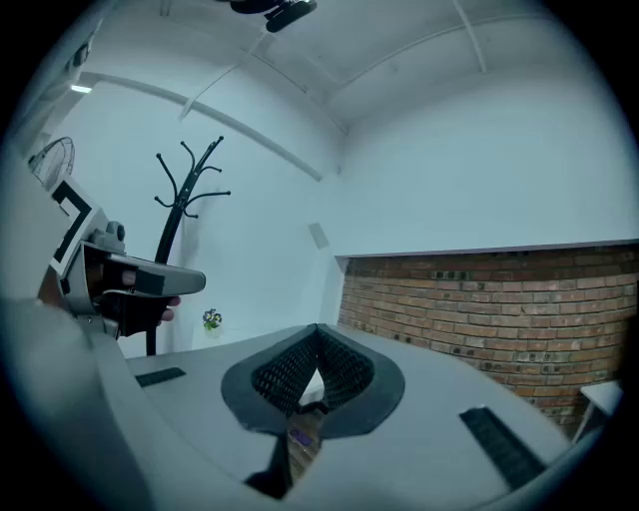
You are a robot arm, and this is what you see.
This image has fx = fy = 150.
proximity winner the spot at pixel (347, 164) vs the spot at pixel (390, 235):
the spot at pixel (390, 235)
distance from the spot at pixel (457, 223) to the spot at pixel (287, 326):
50.5 inches
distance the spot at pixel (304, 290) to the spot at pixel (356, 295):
16.7 inches
